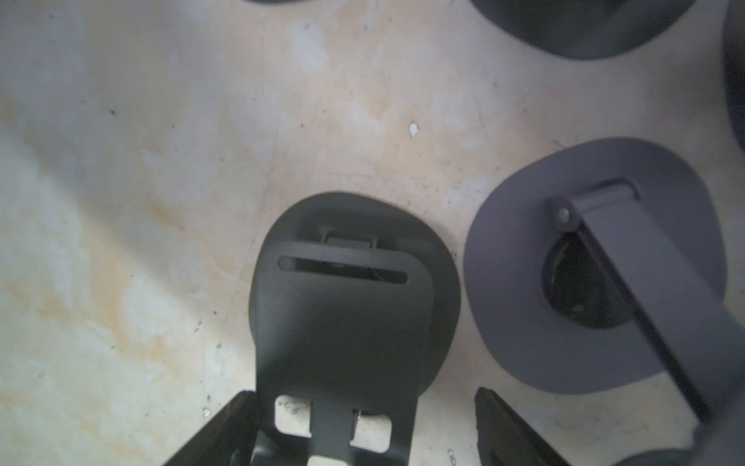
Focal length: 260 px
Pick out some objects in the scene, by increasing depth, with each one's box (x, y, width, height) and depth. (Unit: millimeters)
dark gray metal bracket: [249, 193, 211, 273], 83 mm
black round object: [472, 0, 222, 59], 84 mm
black round object: [464, 138, 262, 256], 94 mm
black round object: [262, 192, 199, 201], 96 mm

